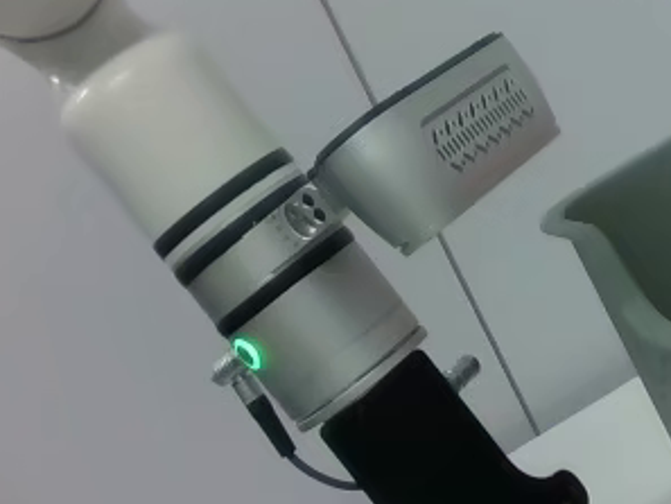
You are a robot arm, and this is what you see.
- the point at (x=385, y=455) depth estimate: 48.0 cm.
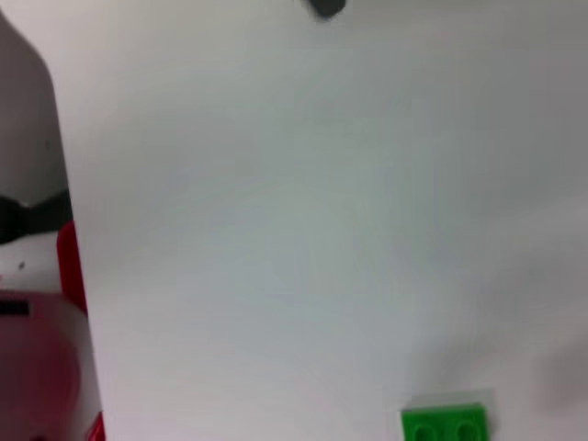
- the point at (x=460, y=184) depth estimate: 23.7 cm.
